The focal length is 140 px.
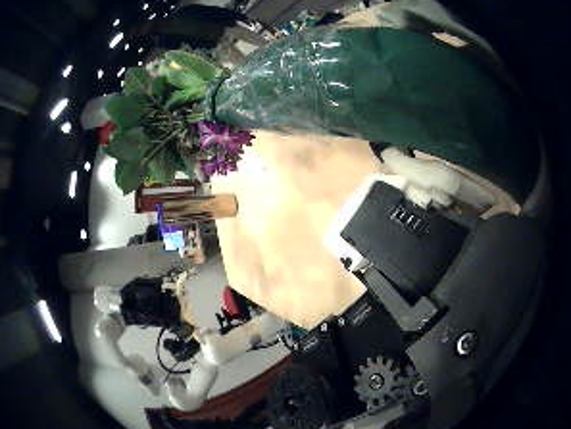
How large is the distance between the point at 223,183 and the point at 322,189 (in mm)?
604

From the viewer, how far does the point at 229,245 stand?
74.6 centimetres

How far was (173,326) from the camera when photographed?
0.727 feet

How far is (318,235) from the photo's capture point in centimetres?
32.6

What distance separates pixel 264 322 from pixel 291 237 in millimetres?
365

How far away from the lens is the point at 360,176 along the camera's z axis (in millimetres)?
240

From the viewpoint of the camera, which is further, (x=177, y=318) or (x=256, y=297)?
(x=256, y=297)

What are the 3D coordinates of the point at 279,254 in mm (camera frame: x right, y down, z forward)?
(-18, 123, 440)

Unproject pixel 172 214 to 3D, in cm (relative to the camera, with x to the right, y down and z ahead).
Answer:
(-40.6, -0.1, 44.6)

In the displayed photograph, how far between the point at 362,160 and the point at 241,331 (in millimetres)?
619

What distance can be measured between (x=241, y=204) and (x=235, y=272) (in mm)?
376

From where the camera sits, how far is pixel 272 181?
435 mm

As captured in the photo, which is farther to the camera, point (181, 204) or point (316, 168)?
point (181, 204)

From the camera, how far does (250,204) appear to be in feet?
1.77

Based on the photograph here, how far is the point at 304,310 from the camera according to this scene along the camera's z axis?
379mm

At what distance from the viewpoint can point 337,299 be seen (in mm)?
297

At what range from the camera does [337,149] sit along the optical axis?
0.27 meters

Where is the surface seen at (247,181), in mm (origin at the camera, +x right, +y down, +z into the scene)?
(-149, -127, 554)

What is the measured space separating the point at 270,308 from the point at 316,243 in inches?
14.74

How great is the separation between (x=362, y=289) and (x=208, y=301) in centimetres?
279.8
